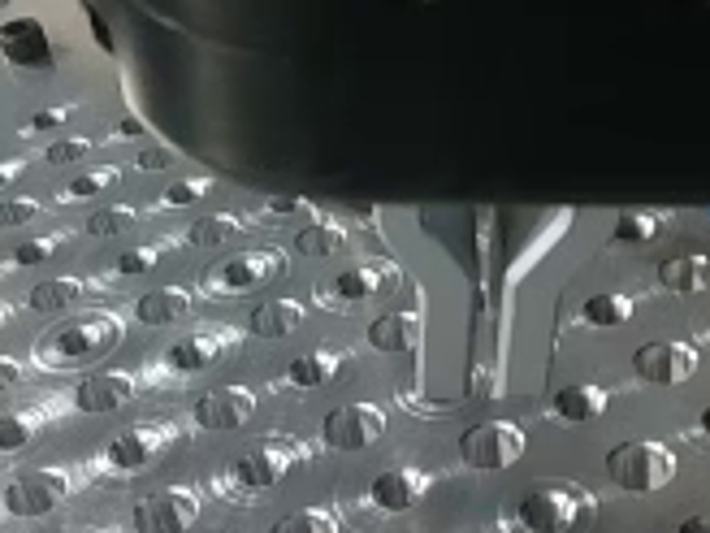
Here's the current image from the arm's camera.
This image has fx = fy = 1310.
[request] How far from the camera would you say the surface at (x=348, y=448) is? Round it.
[reply] About 18 cm
[request] How far from the camera would you say the surface at (x=54, y=448) is? Round it.
[reply] About 19 cm
[request] How far from the camera would you say the surface at (x=508, y=413) is? Round it.
[reply] About 18 cm
[request] How far from the camera would you say the surface at (x=560, y=418) is? Round it.
[reply] About 18 cm
[request] How far from the camera would you say the surface at (x=335, y=357) is? Round it.
[reply] About 20 cm
[request] How far from the camera would you say the surface at (x=257, y=296) is? Round it.
[reply] About 21 cm
[request] In this picture, how far from the camera is the surface at (x=673, y=491)? Round it.
[reply] About 17 cm
